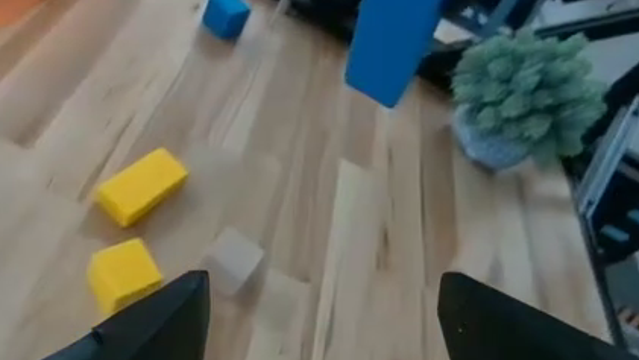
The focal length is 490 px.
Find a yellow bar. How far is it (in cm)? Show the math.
Location: (141, 183)
Opposite edges: (104, 213), (176, 159)
Apparent span = √((176 − 104)² + (213 − 159)²) = 90 px
True span ≈ 6.3 cm
Depth = focal length × true span / apparent span = 490 × 6.3 / 90 = 34.3 cm
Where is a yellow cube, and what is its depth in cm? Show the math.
Location: (123, 271)
Opposite edges: (91, 289), (152, 259)
Apparent span = √((152 − 91)² + (289 − 259)²) = 68 px
True span ≈ 4.0 cm
Depth = focal length × true span / apparent span = 490 × 4.0 / 68 = 28.8 cm
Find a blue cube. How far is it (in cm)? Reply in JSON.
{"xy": [228, 14], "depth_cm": 46.4}
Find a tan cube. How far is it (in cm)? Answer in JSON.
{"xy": [237, 255], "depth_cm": 31.5}
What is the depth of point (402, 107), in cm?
55.7
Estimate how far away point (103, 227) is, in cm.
31.9
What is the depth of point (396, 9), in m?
0.16
